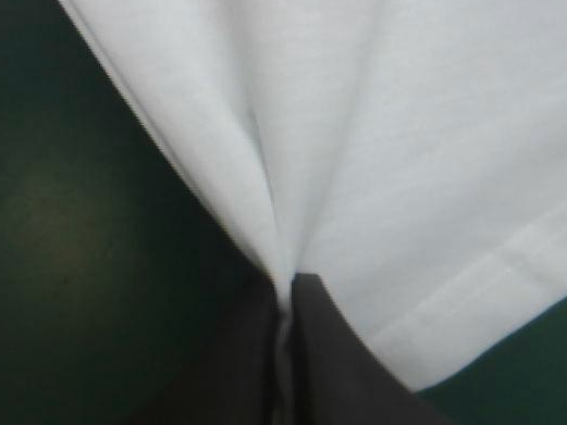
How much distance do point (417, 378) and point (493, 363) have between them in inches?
0.94

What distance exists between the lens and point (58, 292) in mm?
151

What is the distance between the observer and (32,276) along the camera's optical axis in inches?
5.91

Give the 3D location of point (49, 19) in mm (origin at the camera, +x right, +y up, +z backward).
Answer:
(-59, 49, -133)

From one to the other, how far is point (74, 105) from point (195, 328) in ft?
0.226

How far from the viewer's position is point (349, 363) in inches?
3.25

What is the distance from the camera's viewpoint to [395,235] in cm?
14.3

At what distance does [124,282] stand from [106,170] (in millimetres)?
32

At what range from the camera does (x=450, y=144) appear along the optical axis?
0.146 meters

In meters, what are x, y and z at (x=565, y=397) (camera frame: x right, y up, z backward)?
(0.080, -0.053, -0.160)

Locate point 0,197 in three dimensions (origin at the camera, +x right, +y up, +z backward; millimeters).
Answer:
(-76, 4, -145)

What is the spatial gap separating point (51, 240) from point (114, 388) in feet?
0.150

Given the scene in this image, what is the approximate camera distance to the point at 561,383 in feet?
0.521

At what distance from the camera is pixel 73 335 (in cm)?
15.4

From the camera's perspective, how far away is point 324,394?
75mm

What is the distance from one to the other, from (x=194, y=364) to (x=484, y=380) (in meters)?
0.106

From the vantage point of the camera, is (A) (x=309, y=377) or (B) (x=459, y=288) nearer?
(A) (x=309, y=377)

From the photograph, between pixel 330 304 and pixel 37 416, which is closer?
pixel 330 304

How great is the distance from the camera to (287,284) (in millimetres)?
117

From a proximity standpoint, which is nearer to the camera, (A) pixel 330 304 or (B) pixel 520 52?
(A) pixel 330 304

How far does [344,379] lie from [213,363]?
0.019m
